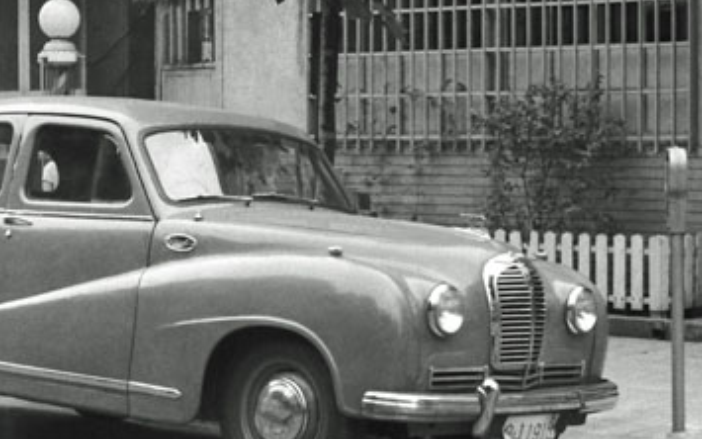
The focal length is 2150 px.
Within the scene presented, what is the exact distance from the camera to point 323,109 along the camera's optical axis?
549 inches

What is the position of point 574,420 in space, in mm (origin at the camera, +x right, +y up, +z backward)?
(1032, -928, -10000)

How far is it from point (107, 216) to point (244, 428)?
4.56 feet

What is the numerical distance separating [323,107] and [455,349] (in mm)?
4754

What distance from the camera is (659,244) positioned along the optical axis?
16.3 meters

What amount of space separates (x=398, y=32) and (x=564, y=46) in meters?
4.65

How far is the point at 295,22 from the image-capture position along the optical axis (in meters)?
19.9

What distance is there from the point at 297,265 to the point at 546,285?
1.20 meters

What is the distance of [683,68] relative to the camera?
17.0 meters

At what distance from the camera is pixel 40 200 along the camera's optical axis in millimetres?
10879

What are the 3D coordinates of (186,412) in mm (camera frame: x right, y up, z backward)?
(-762, -896, -9968)

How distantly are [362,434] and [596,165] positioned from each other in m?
8.06

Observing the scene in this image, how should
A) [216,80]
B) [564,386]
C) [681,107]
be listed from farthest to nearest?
1. [216,80]
2. [681,107]
3. [564,386]

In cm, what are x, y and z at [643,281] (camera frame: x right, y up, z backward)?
(223, -48, -1654)

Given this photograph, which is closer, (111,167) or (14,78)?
(111,167)

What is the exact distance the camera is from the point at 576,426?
11155 millimetres

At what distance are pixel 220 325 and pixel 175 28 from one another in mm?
11970

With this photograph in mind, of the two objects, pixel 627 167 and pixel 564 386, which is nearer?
pixel 564 386

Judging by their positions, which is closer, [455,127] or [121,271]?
[121,271]

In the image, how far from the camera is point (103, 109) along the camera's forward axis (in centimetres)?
1076

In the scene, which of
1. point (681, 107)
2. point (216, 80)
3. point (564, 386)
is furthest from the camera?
point (216, 80)

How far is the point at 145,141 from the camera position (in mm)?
10575

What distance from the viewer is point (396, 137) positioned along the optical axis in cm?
1885
